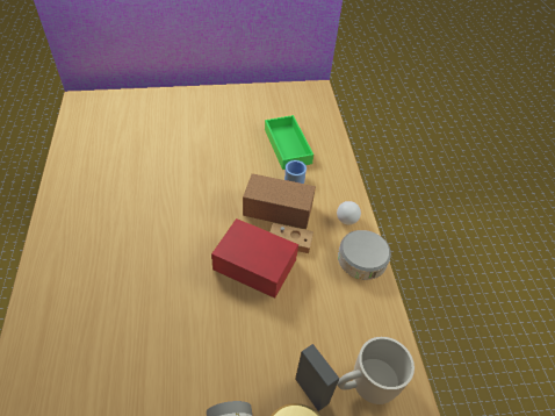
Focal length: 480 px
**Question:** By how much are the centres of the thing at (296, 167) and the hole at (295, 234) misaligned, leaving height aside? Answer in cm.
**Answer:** 14.8

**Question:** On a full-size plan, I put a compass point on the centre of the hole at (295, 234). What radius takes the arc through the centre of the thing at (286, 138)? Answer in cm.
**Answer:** 24.7

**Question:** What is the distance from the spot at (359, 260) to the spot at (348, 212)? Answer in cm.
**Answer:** 10.1

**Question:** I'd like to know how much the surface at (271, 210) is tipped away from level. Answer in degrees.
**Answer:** 90

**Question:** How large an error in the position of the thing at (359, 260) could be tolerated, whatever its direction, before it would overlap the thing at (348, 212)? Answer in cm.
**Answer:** 2.6

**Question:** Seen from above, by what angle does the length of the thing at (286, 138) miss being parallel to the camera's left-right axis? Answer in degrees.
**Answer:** 73

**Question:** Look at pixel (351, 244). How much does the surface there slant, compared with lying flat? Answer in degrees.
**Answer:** 0

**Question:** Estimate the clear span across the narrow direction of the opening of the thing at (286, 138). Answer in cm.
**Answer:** 5.8

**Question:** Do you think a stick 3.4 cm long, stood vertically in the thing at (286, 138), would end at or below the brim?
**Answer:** no

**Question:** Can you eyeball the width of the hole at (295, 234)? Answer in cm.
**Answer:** 1.9

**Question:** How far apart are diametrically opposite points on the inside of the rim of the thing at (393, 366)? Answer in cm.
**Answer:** 6.7

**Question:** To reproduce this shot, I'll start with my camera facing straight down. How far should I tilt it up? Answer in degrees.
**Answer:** 40

